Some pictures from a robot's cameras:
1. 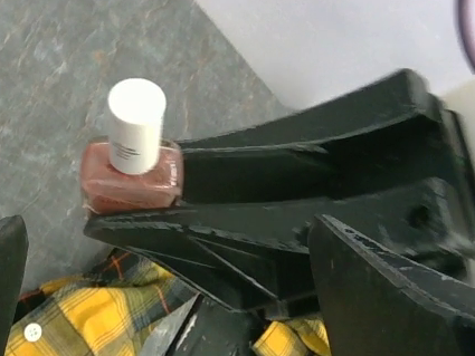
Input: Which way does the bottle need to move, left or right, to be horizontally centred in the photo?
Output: right
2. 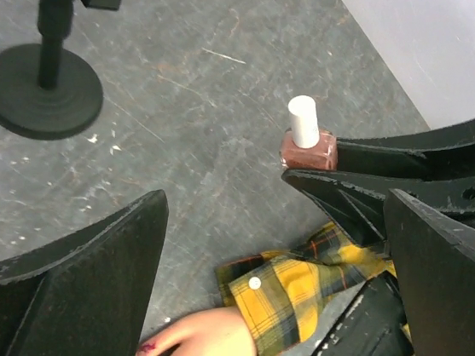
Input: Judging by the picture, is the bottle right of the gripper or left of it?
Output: right
